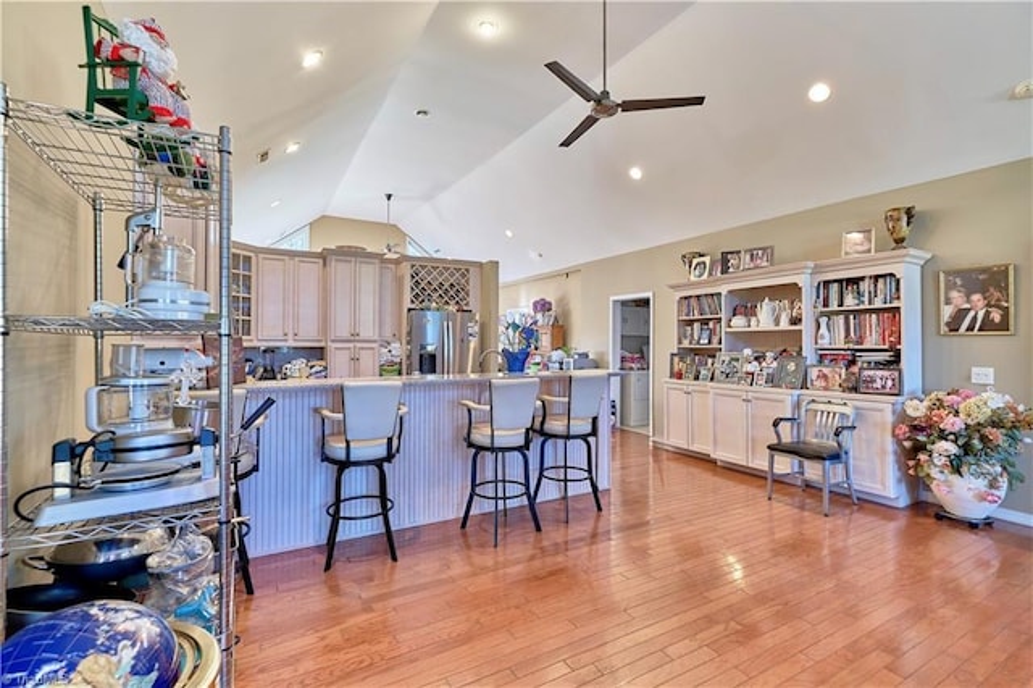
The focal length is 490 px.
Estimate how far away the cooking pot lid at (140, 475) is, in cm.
114.0
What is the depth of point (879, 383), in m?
4.17
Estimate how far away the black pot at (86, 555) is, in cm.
117.7
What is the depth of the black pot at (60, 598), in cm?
106.7
